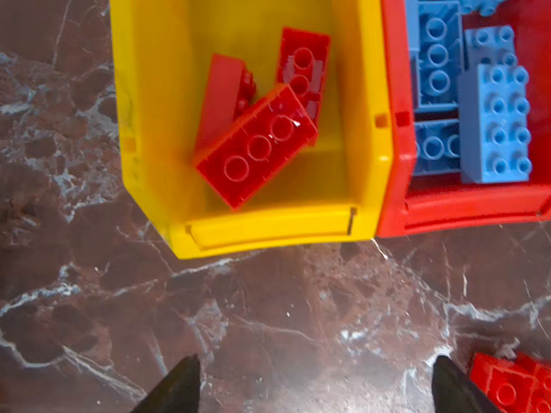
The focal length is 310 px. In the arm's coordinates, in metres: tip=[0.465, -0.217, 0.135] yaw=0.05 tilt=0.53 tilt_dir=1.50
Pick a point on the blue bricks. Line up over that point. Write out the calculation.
Blue bricks: at (496, 122)
Going straight down, the gripper lands at: (303, 286)
Error right in the image ~ 0.111 m
Error up in the image ~ 0.097 m
Image right, in the arm's axes = (cos(yaw), sin(yaw)) = (cos(0.05), sin(0.05)) = (0.999, 0.050)
Image up, in the arm's axes = (-sin(yaw), cos(yaw)) = (-0.050, 0.999)
Move = error right * image right + error up * image up = 0.111 * (0.999, 0.050) + 0.097 * (-0.050, 0.999) = (0.106, 0.102) m
Target = tip + move = (0.465, -0.217) + (0.106, 0.102) = (0.571, -0.115) m
Distance to move = sqrt(0.106**2 + 0.102**2) = 0.147 m
Lined up before moving (within 0.02 m)? 0.147 >= 0.02, so no
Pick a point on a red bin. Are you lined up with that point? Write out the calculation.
Red bin: at (476, 212)
Going straight down, the gripper lands at: (303, 286)
Error right in the image ~ 0.105 m
Error up in the image ~ 0.048 m
Image right, in the arm's axes = (cos(yaw), sin(yaw)) = (cos(0.05), sin(0.05)) = (0.999, 0.050)
Image up, in the arm's axes = (-sin(yaw), cos(yaw)) = (-0.050, 0.999)
Move = error right * image right + error up * image up = 0.105 * (0.999, 0.050) + 0.048 * (-0.050, 0.999) = (0.102, 0.053) m
Target = tip + move = (0.465, -0.217) + (0.102, 0.053) = (0.567, -0.164) m
Distance to move = sqrt(0.102**2 + 0.053**2) = 0.115 m
Lined up (within 0.02 m)? 0.115 >= 0.02, so no
